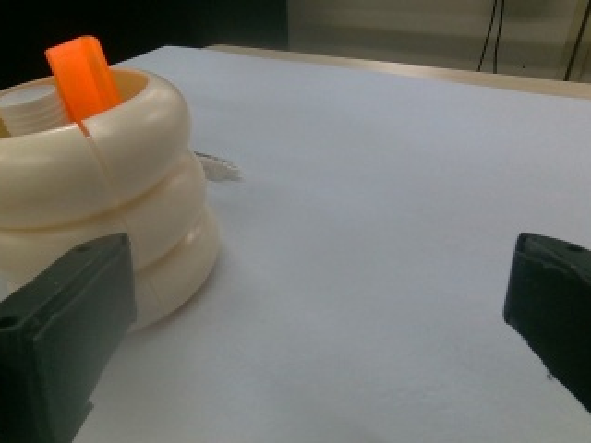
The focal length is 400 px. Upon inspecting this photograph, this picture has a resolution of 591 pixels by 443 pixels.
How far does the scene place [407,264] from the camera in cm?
20.6

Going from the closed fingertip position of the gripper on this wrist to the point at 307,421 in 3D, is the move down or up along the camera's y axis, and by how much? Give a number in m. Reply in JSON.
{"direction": "down", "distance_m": 0.067}

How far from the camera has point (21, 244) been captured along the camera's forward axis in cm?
14.4

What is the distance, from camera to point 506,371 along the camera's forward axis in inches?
6.14

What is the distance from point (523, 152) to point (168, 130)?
24.4 cm

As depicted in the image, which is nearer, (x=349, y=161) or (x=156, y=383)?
(x=156, y=383)

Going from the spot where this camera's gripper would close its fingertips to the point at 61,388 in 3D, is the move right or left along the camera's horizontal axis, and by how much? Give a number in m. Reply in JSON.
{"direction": "left", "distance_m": 0.042}

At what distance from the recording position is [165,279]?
174 mm

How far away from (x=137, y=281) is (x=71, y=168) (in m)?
0.056

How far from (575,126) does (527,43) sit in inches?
48.75

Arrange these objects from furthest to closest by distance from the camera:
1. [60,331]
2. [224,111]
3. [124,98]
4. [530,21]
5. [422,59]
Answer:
[422,59] → [530,21] → [224,111] → [124,98] → [60,331]

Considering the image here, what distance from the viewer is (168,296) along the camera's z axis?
0.177 meters

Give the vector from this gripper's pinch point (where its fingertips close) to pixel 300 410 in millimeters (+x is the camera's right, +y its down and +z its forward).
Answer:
(-3, 65, 38)

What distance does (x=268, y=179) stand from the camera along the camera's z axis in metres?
0.285

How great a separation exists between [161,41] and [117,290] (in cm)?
113.4

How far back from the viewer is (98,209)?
14.2 centimetres

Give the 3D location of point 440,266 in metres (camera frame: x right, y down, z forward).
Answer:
(0.072, 0.023, 0.203)

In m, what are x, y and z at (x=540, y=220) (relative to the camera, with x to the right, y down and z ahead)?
(0.134, -0.001, 0.224)

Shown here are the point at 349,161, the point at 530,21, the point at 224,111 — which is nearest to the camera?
the point at 349,161

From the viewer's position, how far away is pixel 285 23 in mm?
1490

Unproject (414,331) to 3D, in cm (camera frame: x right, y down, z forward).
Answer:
(5.1, 4.7, 17.4)

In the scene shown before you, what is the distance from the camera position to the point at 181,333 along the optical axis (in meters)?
0.184

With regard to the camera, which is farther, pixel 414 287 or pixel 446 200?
pixel 446 200

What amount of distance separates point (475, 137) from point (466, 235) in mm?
118

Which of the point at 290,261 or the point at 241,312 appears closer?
the point at 241,312

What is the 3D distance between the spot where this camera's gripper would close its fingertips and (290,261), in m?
0.105

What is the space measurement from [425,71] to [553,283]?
1.600 ft
